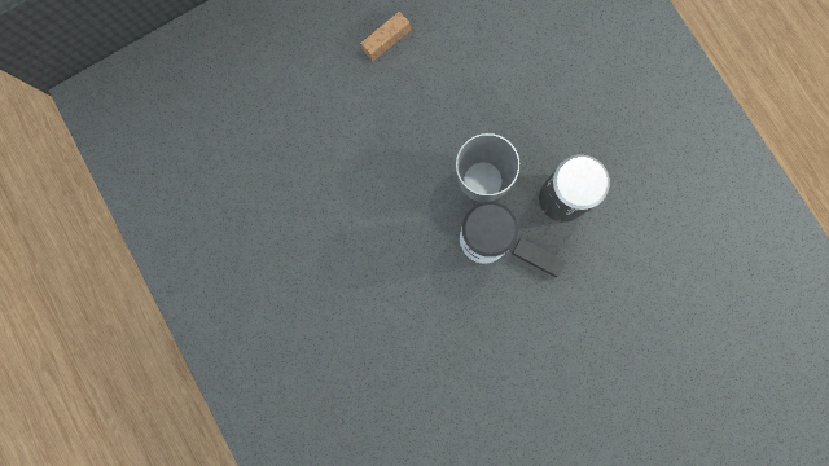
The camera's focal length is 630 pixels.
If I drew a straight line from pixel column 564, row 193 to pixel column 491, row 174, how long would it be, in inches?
5.9 inches
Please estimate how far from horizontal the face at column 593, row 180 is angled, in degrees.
0 deg
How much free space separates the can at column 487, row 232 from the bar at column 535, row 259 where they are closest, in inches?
0.4 inches
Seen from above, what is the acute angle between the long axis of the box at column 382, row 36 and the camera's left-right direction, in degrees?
40 deg
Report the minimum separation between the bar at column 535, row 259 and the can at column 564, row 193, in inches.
1.8 inches
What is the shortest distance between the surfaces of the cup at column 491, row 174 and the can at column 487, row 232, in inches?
0.4 inches
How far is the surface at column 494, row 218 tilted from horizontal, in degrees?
0 deg
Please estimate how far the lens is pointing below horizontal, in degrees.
83 deg
